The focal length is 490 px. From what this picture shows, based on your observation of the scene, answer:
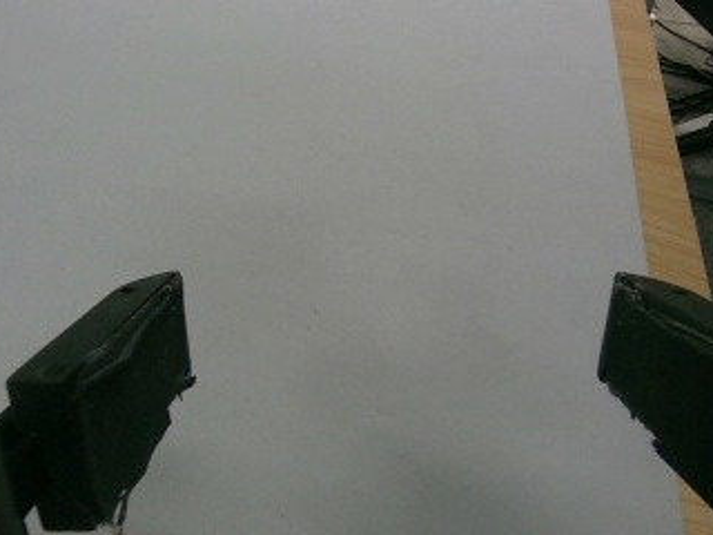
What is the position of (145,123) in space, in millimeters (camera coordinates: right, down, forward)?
(-89, -61, 203)

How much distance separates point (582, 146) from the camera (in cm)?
23.3

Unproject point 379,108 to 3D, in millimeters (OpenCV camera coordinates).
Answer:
(11, -75, 229)

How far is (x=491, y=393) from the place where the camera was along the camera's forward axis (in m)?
0.155

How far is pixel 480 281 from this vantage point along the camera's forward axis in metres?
0.179

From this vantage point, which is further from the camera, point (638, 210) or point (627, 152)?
point (627, 152)

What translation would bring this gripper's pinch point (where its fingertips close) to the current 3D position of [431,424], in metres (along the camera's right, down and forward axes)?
(0.015, 0.041, 0.034)

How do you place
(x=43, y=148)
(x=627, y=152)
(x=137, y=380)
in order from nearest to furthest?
(x=137, y=380) < (x=43, y=148) < (x=627, y=152)

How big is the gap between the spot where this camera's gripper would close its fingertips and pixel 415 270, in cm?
6.7

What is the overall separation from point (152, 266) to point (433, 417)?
10.5cm

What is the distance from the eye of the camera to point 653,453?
151 mm

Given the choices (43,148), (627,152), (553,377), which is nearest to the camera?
(553,377)

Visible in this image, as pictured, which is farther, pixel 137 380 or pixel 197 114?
pixel 197 114

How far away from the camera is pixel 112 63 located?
0.223m

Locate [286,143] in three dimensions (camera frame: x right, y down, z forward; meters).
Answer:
(-0.030, -0.053, 0.207)

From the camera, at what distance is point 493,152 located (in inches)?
8.72

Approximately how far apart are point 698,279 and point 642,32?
226 millimetres

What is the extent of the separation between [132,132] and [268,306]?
0.101 m

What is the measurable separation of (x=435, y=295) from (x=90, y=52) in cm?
19.8

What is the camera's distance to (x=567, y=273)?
0.187 metres

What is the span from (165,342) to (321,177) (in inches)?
4.99

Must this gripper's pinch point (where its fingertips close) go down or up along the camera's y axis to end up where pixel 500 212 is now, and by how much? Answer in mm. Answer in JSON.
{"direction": "up", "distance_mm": 29}

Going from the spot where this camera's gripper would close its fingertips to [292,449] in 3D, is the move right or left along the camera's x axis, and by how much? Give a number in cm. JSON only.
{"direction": "left", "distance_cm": 2.6}

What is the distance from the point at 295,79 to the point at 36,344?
0.160 meters

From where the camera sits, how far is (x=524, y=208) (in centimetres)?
20.4

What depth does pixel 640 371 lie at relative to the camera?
8.3 centimetres

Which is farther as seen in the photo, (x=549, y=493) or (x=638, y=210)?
(x=638, y=210)
